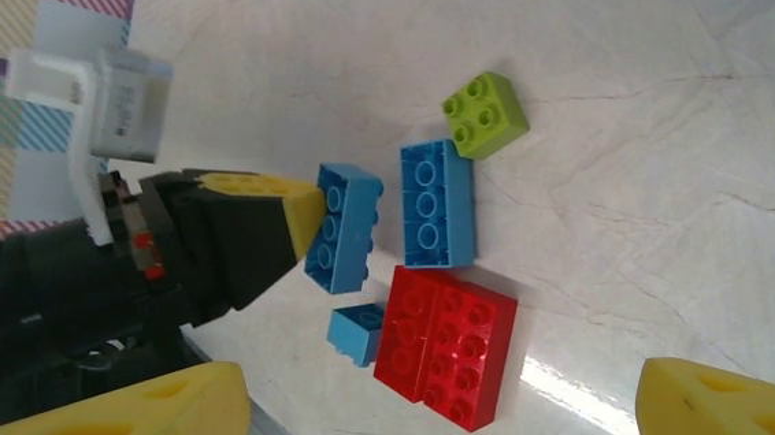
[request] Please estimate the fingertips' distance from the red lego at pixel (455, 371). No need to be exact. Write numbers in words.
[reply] seven inches
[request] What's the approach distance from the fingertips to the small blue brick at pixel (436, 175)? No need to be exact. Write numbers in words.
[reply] seven inches
